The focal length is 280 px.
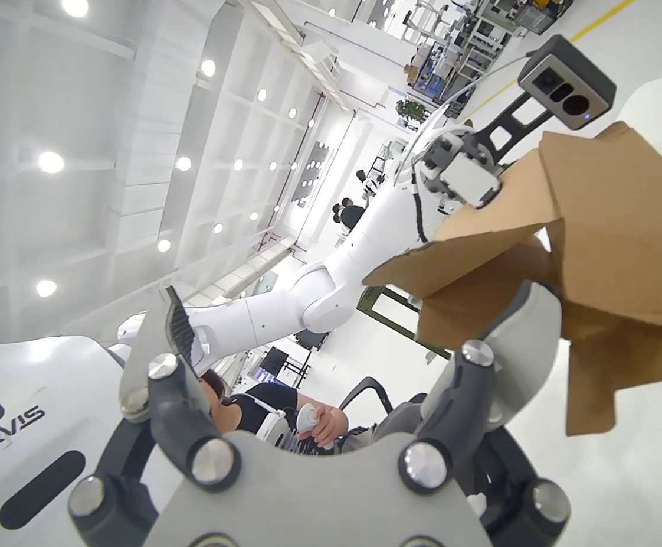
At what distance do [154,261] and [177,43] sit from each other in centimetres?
343.6

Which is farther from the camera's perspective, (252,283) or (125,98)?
(252,283)

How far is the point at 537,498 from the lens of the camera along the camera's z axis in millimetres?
60

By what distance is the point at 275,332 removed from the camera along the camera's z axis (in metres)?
0.505

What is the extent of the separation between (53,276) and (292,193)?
4789 mm

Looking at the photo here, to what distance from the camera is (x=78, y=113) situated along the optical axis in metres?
3.179

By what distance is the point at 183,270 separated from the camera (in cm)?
556.1

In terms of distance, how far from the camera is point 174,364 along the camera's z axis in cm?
7.7

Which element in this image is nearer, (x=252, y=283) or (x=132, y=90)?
(x=132, y=90)

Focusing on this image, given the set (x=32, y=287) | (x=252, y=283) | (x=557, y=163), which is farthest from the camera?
(x=252, y=283)

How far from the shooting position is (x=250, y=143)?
557.4 cm

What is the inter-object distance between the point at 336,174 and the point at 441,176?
21.887ft

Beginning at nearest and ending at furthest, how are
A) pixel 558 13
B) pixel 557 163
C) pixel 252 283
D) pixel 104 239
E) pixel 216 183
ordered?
pixel 557 163, pixel 558 13, pixel 104 239, pixel 216 183, pixel 252 283

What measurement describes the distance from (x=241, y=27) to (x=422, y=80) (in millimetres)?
3013

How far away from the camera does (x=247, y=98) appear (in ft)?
16.330

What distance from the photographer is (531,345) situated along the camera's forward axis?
7.8 cm

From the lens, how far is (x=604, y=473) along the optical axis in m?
0.233

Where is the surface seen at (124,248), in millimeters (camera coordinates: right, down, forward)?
(-3306, -389, 4364)

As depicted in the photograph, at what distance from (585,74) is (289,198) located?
7127 millimetres

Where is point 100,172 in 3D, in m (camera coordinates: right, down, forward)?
(-3.218, -1.407, 3.723)

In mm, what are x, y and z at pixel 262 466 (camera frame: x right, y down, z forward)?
(-14, 40, 57)

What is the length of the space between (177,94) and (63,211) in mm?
2286

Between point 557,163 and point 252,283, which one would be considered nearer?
point 557,163
